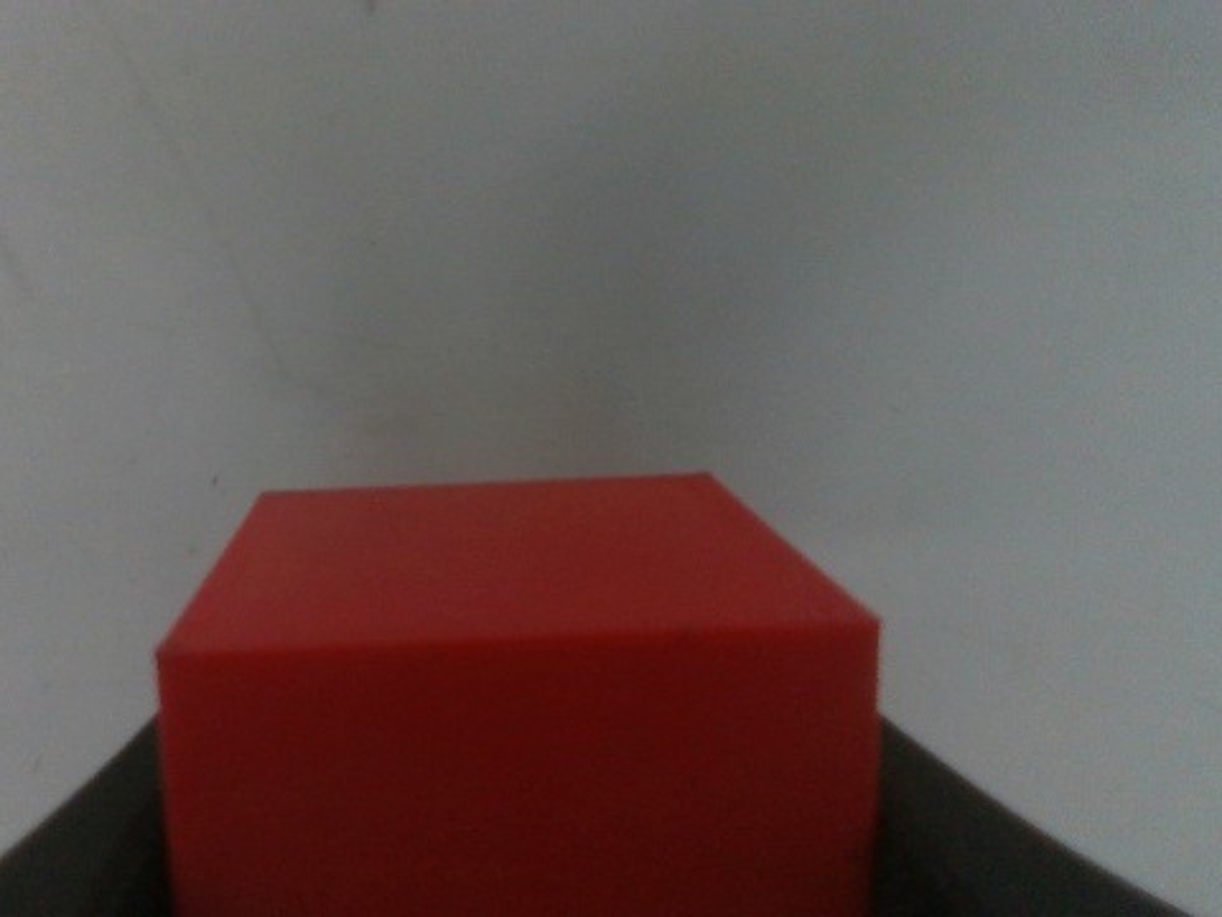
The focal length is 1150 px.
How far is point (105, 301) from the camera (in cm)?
16.1
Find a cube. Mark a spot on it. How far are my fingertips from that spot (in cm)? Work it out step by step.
Where the fingertips would meet: at (506, 759), depth ≈ 11.9 cm
Cube: at (515, 689), depth ≈ 8.8 cm
Forward = object depth - fingertip depth = 8.8 - 11.9 = -3.1 cm
Right of the fingertips ≈ 0.0 cm
Down from the fingertips ≈ -1.3 cm
Total distance = √(forward² + right² + down²) = √((-3.1)² + 0.0² + (-1.3)²) = 3.4 cm
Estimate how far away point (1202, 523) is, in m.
0.181
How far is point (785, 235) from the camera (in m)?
0.169
